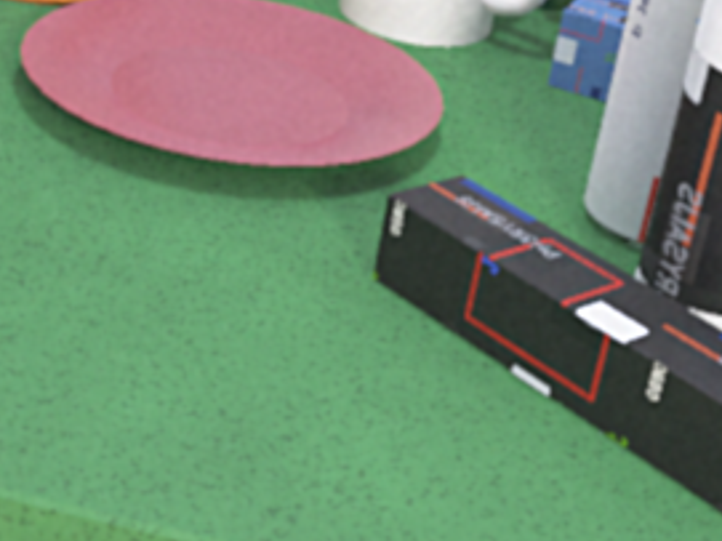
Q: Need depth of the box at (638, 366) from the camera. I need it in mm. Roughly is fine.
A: 677 mm
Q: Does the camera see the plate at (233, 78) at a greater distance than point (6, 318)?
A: yep
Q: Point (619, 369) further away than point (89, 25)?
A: nope
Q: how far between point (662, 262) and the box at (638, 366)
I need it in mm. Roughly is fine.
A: 95 mm
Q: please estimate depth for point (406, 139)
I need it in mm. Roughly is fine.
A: 854 mm
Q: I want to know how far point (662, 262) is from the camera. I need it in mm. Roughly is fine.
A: 762 mm
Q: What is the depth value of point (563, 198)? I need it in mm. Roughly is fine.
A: 865 mm
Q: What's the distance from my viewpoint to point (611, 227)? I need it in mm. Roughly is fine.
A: 831 mm
